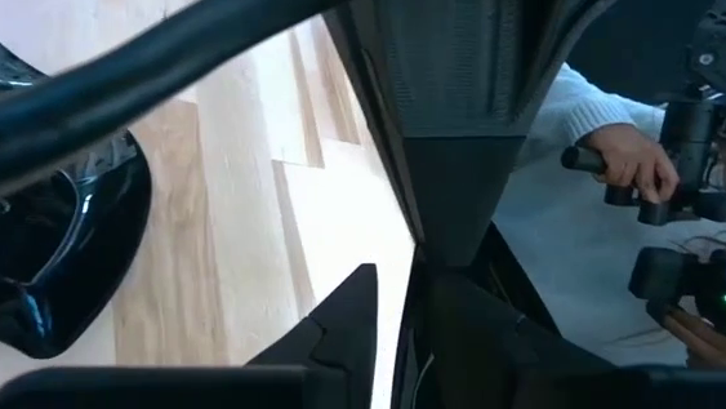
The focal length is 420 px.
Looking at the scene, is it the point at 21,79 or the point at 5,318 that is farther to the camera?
the point at 21,79

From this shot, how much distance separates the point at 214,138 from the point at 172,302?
0.091 metres

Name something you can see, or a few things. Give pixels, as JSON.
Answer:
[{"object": "white sleeve", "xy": [592, 112]}]

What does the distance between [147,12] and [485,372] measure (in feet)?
0.806

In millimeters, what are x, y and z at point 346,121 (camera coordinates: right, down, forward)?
(-13, -63, 321)

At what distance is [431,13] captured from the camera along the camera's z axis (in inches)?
2.79

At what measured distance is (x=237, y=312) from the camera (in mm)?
201

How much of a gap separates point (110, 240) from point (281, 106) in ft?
0.508

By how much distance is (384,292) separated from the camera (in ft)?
0.932

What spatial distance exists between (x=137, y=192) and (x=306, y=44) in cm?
20.4

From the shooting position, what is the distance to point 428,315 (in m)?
0.103

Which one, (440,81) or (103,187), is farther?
(103,187)

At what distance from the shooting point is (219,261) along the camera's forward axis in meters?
0.204

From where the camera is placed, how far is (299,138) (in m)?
0.277

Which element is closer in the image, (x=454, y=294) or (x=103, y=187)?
(x=454, y=294)

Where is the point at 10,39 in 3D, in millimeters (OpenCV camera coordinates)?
(-144, -68, 172)

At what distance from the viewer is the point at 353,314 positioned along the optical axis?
0.075 meters

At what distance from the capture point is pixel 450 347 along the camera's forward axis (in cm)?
8.4
